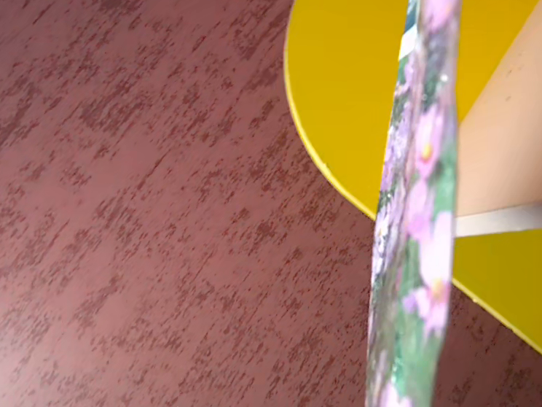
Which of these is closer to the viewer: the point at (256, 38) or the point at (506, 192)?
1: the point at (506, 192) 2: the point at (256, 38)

1

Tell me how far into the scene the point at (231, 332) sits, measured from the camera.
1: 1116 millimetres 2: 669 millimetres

2

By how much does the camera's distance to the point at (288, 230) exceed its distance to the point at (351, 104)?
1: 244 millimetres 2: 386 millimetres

2

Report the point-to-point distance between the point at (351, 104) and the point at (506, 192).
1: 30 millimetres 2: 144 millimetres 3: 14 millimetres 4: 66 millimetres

2

